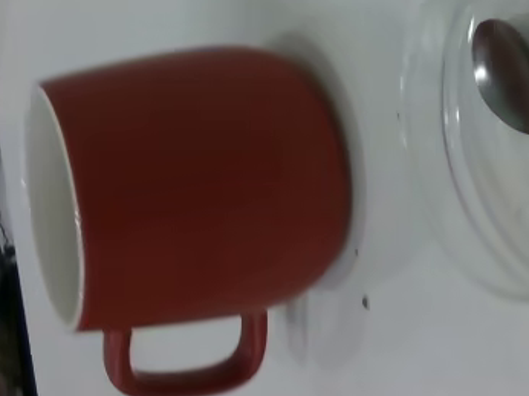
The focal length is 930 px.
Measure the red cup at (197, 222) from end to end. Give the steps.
Physical size ≈ 11.0 cm
Edge pixels: (36, 246), (350, 201)
Size in the image = sqrt((350 - 36)^2 + (246 - 201)^2) = 317 px
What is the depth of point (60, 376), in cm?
78.4
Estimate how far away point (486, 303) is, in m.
0.247
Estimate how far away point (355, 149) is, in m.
0.298
